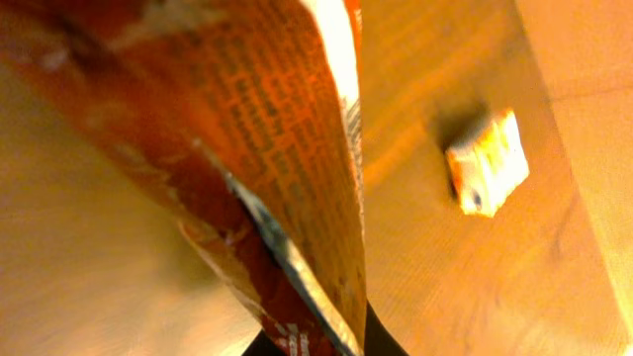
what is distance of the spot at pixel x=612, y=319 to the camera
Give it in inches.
16.2 in

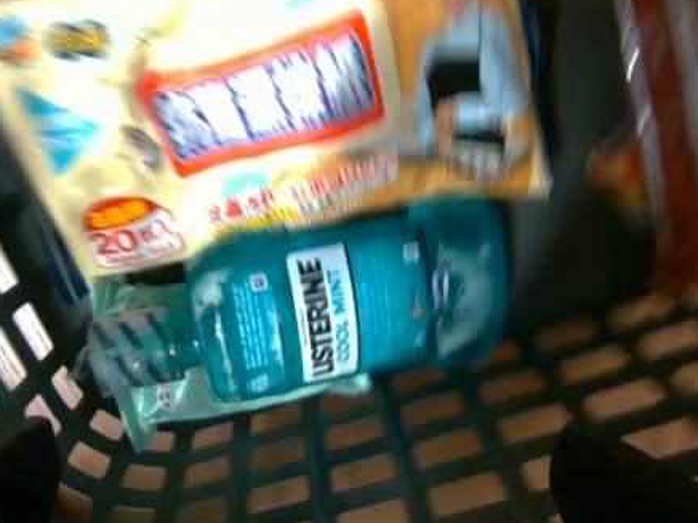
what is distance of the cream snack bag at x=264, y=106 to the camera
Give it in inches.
7.5 in

